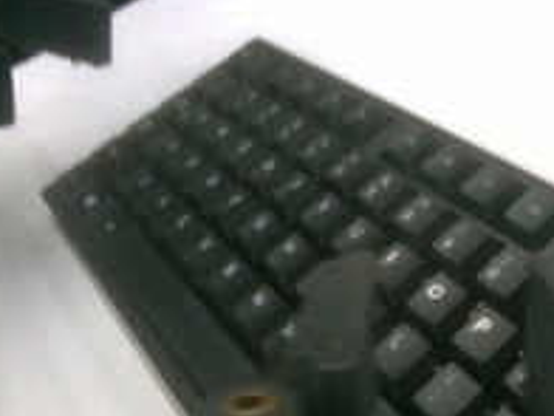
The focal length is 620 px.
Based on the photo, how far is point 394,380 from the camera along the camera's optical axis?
156 millimetres

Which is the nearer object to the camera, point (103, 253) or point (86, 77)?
point (103, 253)

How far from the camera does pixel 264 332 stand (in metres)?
0.187

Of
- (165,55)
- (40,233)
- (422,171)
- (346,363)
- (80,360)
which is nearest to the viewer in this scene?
(346,363)

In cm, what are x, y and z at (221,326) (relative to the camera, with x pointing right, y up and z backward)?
(-1.7, -3.9, -20.3)

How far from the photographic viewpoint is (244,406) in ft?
0.236

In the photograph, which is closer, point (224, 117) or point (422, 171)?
point (422, 171)

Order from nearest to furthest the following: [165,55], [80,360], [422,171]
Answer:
[422,171] < [80,360] < [165,55]

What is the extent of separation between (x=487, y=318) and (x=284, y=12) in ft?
0.882

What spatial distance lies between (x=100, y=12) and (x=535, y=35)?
0.601 ft

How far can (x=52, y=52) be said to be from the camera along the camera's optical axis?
10.05 inches

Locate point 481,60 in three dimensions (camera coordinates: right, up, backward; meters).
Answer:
(0.094, 0.068, -0.275)

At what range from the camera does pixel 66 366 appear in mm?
239

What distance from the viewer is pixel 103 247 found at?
0.825 ft

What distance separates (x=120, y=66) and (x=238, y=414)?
0.362 meters

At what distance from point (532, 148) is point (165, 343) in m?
0.150

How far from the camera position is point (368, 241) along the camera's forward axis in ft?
0.636

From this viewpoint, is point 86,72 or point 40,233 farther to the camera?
point 86,72

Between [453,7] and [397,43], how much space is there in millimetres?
38

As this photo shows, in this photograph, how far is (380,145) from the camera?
229mm

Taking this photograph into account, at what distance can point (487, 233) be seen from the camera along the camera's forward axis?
0.577 feet

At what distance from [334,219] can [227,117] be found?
94 millimetres

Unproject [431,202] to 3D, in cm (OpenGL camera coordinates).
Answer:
(5.0, 0.2, -19.4)
